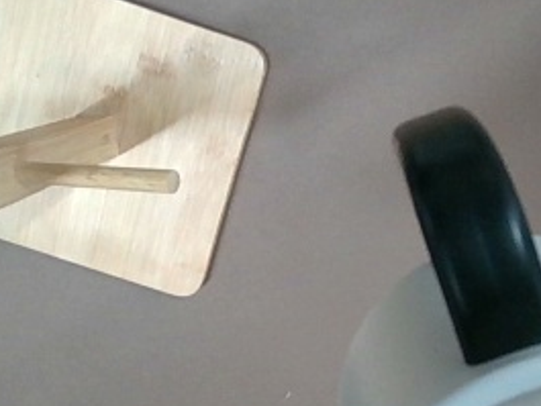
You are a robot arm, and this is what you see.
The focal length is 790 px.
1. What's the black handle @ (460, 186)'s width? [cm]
1.5 centimeters
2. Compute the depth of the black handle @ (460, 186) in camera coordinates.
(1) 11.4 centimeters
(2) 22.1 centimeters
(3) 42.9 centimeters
(1)
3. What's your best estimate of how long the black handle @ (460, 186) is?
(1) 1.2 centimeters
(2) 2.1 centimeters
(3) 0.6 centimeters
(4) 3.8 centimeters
(4)
